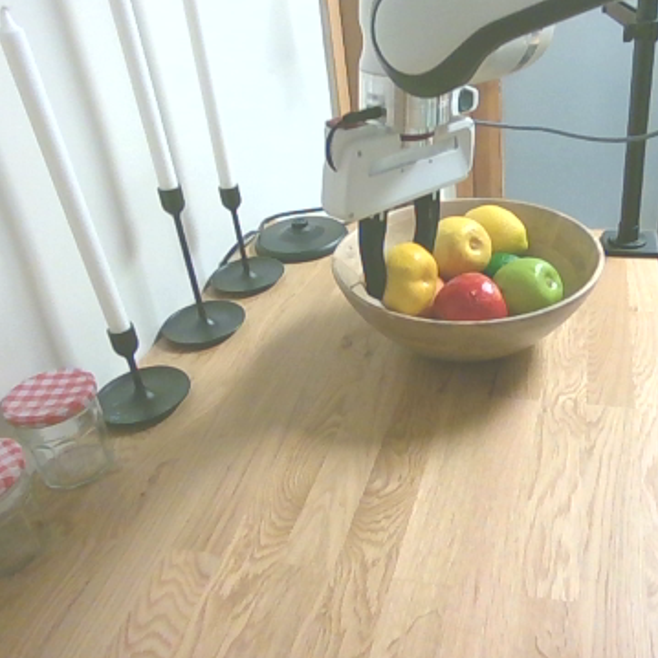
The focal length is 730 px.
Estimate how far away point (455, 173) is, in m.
0.77
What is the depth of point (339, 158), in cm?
64.2
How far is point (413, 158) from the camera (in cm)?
71.0
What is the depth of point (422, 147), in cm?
71.6
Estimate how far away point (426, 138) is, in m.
0.69
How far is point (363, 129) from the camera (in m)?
0.66
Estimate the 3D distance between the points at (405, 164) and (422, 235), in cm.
10.4
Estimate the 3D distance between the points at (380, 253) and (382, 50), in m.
0.23
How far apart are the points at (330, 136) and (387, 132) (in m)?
0.06
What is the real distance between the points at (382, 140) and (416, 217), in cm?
13.3
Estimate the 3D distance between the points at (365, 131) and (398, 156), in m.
0.05
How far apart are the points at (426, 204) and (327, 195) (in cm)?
13.7
